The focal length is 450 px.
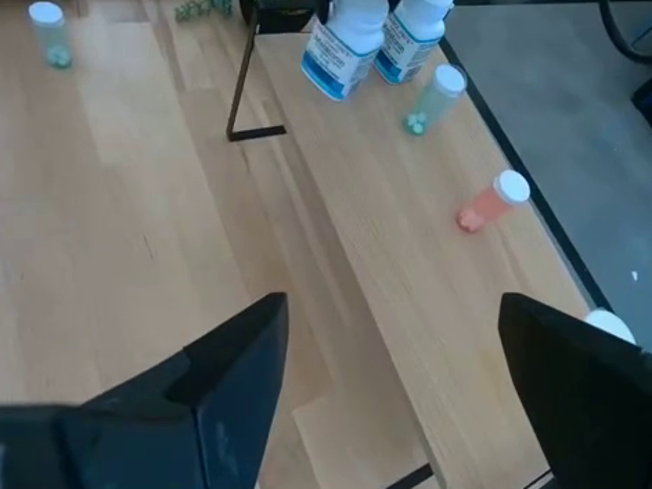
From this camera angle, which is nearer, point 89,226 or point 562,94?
point 89,226

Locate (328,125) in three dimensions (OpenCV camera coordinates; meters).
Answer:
(0.003, -0.099, 0.368)

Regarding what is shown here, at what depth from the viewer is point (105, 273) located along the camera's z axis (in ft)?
1.350

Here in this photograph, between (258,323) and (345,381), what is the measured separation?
36.9 cm

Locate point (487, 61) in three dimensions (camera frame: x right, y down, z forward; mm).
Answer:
(834, -941, 2238)

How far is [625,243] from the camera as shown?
79.22 inches

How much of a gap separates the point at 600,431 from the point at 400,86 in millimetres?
388

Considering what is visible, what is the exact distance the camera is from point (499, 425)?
0.306 m

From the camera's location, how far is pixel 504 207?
1.074 ft

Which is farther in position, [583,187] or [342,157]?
[583,187]

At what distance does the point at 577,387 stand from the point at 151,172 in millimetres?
460

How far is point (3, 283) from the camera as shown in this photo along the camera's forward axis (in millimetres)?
383

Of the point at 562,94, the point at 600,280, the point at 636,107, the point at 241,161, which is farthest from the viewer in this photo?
the point at 636,107

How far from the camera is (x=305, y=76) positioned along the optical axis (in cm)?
38.2

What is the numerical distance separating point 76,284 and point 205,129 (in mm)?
213

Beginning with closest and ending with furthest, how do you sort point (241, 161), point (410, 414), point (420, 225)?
1. point (410, 414)
2. point (420, 225)
3. point (241, 161)

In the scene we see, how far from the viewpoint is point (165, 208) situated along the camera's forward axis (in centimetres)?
45.4

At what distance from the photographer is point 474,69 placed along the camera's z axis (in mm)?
2177

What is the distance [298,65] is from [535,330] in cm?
34.9

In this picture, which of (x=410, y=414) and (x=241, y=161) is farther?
(x=241, y=161)

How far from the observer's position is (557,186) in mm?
2024

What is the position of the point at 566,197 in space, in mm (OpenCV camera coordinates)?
(1119, -219, 2014)

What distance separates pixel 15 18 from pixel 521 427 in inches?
24.72
